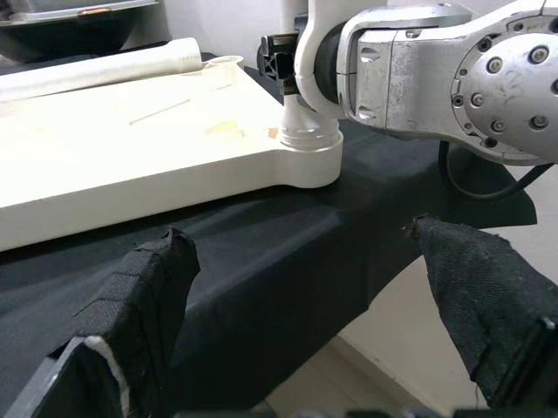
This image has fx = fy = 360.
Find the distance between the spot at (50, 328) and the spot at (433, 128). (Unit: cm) About 24.0 cm
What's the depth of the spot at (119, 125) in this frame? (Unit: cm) About 41.2 cm
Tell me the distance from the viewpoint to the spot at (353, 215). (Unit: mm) About 275 mm
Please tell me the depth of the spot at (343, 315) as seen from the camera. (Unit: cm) About 30.1 cm
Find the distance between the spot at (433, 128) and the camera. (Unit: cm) About 16.8 cm
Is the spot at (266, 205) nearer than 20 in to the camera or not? Yes
